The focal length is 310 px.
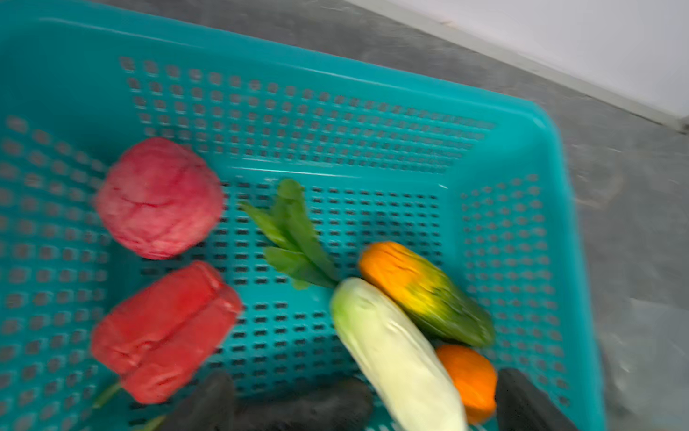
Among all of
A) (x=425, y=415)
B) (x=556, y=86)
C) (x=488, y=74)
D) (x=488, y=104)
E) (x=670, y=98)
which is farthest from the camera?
(x=670, y=98)

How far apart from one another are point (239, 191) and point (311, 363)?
14.1 centimetres

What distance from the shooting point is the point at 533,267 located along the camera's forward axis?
0.811ft

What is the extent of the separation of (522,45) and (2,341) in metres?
0.55

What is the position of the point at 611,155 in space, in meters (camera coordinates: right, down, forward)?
(0.389, -0.081, 0.438)

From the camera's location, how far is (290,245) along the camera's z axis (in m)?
0.24

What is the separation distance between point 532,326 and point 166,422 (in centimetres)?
25.8

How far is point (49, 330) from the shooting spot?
0.17 metres

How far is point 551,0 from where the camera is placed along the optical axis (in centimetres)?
35.5

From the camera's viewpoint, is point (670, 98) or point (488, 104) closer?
point (488, 104)

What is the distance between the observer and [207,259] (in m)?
0.24

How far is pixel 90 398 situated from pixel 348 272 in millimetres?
183

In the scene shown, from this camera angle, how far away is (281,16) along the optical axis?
0.990ft

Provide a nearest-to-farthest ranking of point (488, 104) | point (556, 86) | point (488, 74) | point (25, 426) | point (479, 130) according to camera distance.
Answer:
point (25, 426) < point (488, 104) < point (479, 130) < point (488, 74) < point (556, 86)

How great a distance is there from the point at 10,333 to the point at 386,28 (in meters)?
0.37

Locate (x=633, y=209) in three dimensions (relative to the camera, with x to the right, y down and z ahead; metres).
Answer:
(0.417, -0.008, 0.434)

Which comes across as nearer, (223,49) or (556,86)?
(223,49)

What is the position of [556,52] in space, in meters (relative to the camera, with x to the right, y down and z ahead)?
(0.300, -0.215, 0.427)

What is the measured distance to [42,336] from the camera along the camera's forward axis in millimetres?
166

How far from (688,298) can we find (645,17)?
0.38 meters

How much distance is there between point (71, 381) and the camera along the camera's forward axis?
185 mm

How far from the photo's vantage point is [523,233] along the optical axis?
255 millimetres
